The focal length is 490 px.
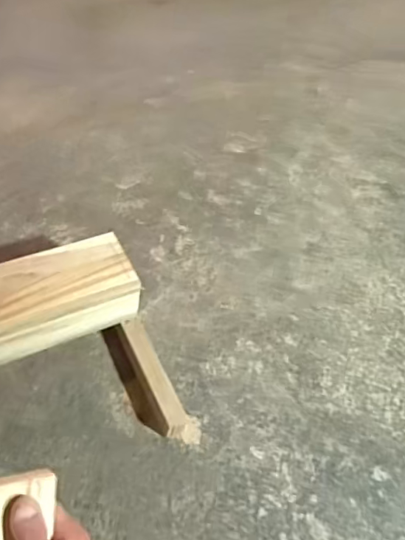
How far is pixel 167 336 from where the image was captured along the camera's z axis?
1.621 metres

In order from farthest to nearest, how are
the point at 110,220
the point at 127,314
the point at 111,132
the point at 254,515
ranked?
the point at 111,132 > the point at 110,220 > the point at 127,314 > the point at 254,515

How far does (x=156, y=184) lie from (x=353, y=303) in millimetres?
899

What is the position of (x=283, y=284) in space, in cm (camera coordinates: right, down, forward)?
(28.0, 4.6, 180.8)

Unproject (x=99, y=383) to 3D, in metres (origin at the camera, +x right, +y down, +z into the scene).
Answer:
(-0.319, 0.342, 1.489)

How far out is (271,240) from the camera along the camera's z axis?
1935 millimetres

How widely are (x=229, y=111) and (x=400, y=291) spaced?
3.751 feet

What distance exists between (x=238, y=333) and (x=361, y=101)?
57.08 inches

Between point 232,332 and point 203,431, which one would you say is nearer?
point 203,431

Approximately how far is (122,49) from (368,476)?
7.618 feet

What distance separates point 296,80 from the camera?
2509 mm

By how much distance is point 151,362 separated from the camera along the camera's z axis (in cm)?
152.8

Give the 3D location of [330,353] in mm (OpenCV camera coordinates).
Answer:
(407, 267, 1665)

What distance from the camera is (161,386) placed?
1.493 metres

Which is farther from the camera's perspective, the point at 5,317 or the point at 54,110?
the point at 54,110

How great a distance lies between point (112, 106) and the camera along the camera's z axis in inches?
91.49

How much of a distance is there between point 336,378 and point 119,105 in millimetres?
1574

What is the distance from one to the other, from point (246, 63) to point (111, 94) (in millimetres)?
736

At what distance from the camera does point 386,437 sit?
1518 mm

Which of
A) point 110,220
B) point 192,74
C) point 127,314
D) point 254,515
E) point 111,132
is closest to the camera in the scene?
point 254,515

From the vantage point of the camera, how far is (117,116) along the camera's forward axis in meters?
2.293

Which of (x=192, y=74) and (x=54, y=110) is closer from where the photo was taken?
(x=54, y=110)

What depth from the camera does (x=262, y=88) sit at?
2.475 m
